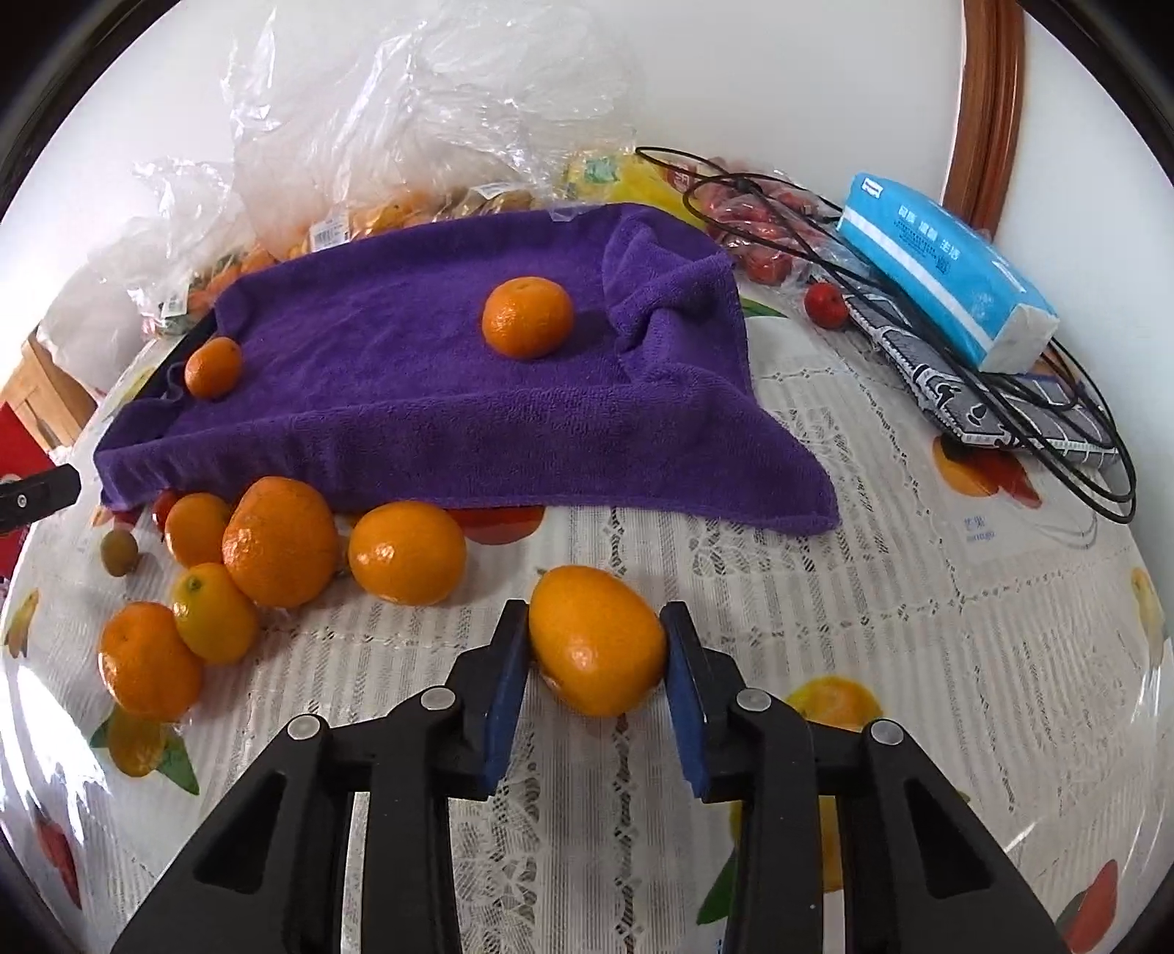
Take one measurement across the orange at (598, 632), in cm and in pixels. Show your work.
Real span ≈ 3.1 cm
Opposite edges: (547, 683), (637, 594)
Span in the image = √((637 − 547)² + (683 − 594)²) = 127 px
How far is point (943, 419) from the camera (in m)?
0.162
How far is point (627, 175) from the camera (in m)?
0.284
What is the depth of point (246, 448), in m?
0.135
